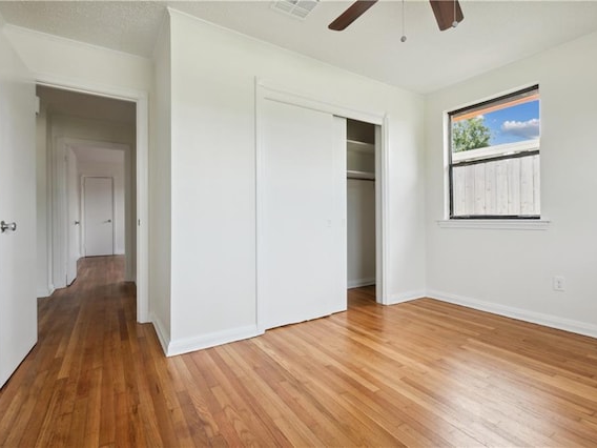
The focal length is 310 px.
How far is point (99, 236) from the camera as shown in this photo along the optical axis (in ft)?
26.3

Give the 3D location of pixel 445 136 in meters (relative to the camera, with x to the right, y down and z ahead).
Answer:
(1.70, -1.02, 3.65)

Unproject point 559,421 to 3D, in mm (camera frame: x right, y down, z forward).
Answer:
(1219, 921, 1482)

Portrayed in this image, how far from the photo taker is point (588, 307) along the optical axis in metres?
2.61

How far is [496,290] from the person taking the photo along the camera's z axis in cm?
320

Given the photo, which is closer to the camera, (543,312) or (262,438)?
(262,438)

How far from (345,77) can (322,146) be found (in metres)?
0.79

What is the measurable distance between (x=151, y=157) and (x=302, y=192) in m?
1.42

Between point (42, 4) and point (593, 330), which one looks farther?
point (593, 330)

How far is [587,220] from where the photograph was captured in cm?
261

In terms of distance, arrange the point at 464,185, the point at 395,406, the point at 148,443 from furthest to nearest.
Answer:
the point at 464,185, the point at 395,406, the point at 148,443

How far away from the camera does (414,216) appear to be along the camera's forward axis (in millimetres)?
3751

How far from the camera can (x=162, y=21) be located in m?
2.27

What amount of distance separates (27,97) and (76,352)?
6.05 ft

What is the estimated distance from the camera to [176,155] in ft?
7.11

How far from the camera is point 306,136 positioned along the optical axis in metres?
2.90

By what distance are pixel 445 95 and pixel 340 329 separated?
9.56 feet

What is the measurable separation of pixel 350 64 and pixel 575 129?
200cm

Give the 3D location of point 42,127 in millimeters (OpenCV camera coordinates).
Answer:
(-3199, -1203, 3754)

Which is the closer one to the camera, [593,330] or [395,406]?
[395,406]

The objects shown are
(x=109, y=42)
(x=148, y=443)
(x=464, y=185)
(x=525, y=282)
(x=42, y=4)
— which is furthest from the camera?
(x=464, y=185)

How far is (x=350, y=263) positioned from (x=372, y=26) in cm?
277

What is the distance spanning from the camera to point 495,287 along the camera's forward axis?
321cm
